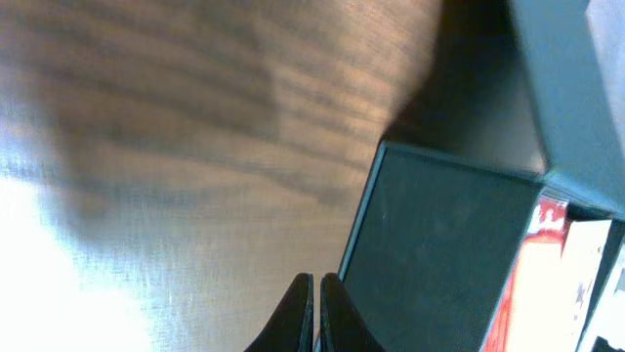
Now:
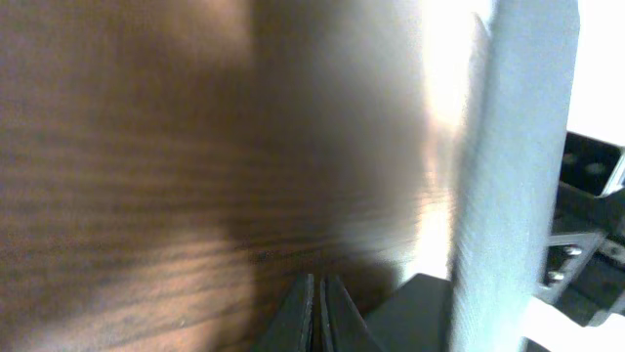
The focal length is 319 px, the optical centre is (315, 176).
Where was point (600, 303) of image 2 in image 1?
out of view
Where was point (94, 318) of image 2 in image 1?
[305, 17]
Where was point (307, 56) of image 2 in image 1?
out of view
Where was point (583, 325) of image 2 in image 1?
out of view
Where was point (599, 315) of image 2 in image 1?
out of view
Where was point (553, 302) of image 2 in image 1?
out of view
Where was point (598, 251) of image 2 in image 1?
out of view
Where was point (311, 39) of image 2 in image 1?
out of view
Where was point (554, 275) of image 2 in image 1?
out of view
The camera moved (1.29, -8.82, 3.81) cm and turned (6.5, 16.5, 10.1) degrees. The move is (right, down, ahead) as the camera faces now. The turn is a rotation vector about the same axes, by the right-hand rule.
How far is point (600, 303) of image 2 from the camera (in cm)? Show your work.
Same point in image 1: out of view, so can't triangulate
Depth by eye: about 21.9 cm
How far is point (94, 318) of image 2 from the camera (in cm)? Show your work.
Same point in image 1: (305, 17)
Lens distortion: small
With the camera's turn undone = (305, 17) rotated by (-6.5, -16.5, -10.1) degrees = (187, 64)
Disparity in y = 64 - 318 = -254 px
Pixels from centre = 64 - 176 = -112 px
Depth = (focal length * move down - pixels from centre * move ahead) / disparity = (319 * (-8.82) - (-112) * 3.81) / (-254) = (-2813.58 - (-426.72)) / (-254) = -2386.86 / (-254) = 9.4 cm
